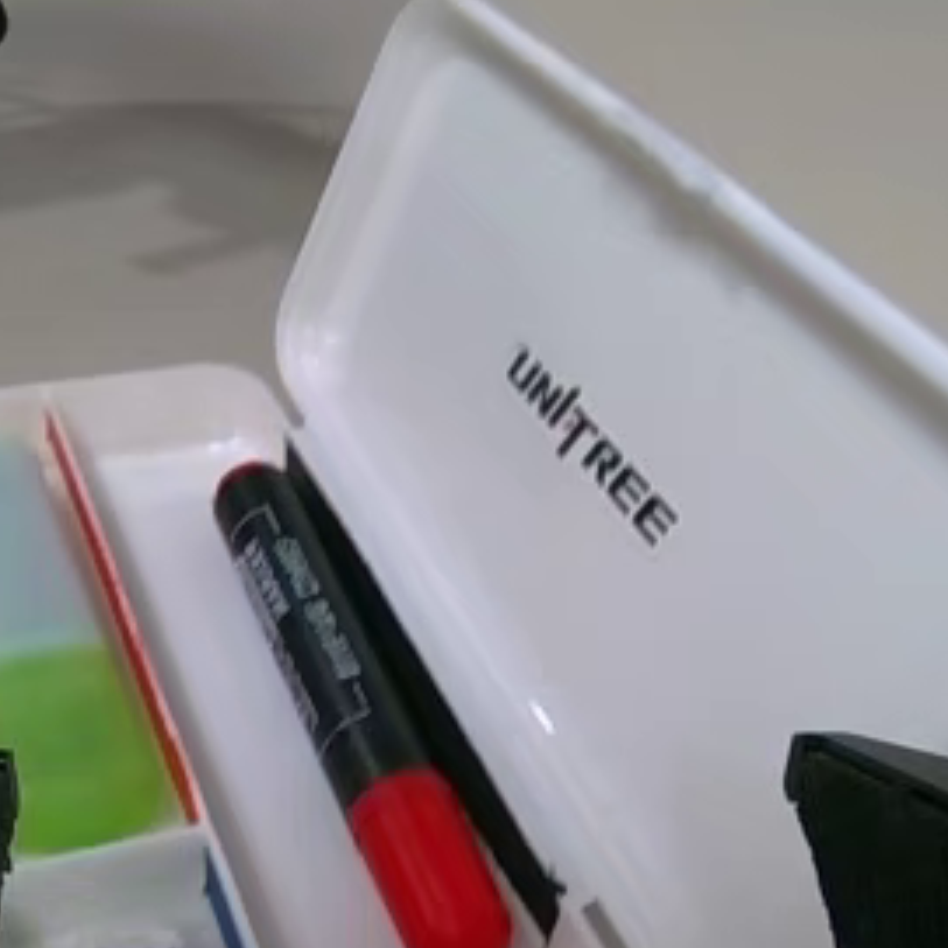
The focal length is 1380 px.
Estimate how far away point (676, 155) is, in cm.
19.0
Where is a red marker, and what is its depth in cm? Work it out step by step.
Pixel: (425, 855)
Opposite edges: (317, 745), (399, 706)
Size in pixels = sqrt((399 - 317)^2 + (745 - 706)^2) = 91 px
Physical size ≈ 1.4 cm
Depth = focal length * physical size / size in pixels = 1380 * 1.4 / 91 = 21.2 cm
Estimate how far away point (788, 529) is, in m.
0.17
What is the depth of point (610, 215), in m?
0.21
